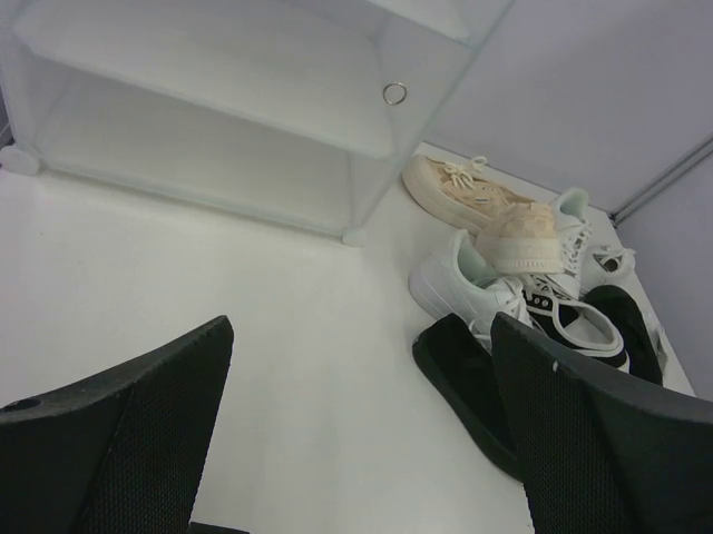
[INFO] pixel x=453, y=62 camera depth: 16.5 inches
[INFO] nearer of pixel x=106, y=110 and pixel x=13, y=335: Pixel x=13, y=335
[INFO] pixel x=690, y=198 observed depth: 37.5 inches
[INFO] range to pixel x=412, y=73: 20.6 inches
[INFO] pixel x=75, y=432 z distance from camera: 2.7 inches
[INFO] depth at pixel x=373, y=515: 17.0 inches
[INFO] d(pixel x=453, y=62, pixel x=106, y=110): 17.6 inches
